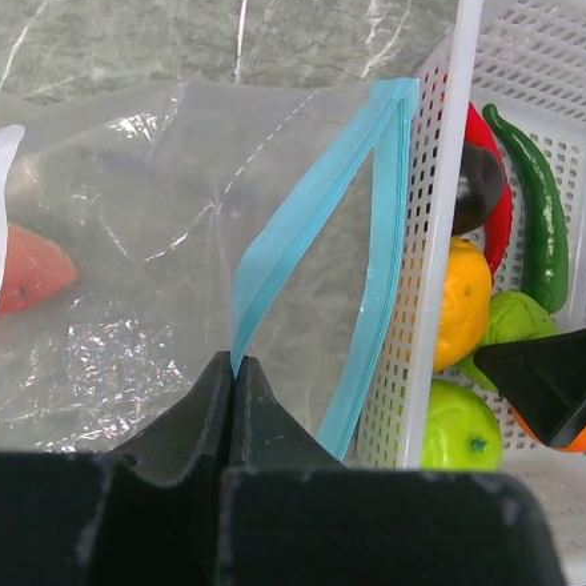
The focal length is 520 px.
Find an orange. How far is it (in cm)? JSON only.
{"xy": [465, 313], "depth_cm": 31.6}
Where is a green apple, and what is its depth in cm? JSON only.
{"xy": [462, 428], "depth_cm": 31.2}
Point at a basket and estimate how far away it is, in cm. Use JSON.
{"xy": [584, 61], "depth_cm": 32.7}
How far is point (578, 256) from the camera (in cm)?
43.3
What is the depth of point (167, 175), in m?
0.31
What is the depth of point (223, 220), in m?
0.32
